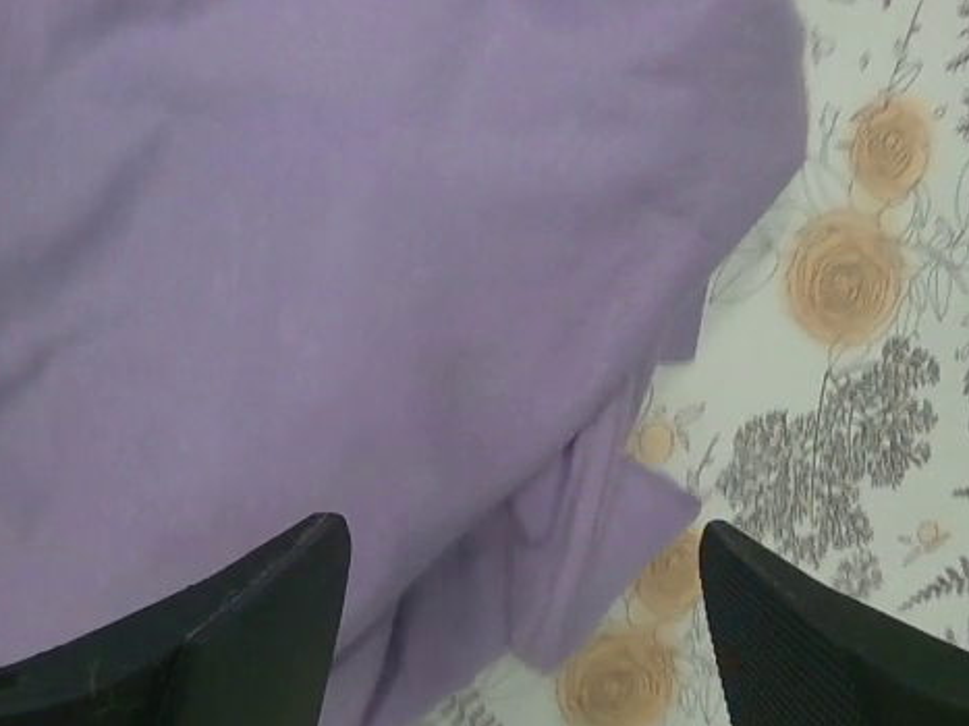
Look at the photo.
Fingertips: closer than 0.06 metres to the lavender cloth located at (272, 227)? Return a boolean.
false

